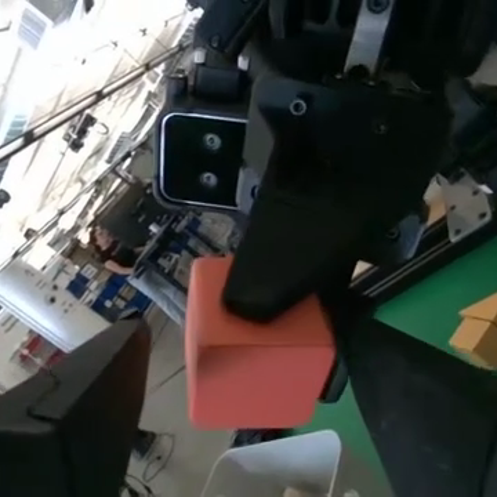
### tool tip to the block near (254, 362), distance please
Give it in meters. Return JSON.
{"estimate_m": 0.014}

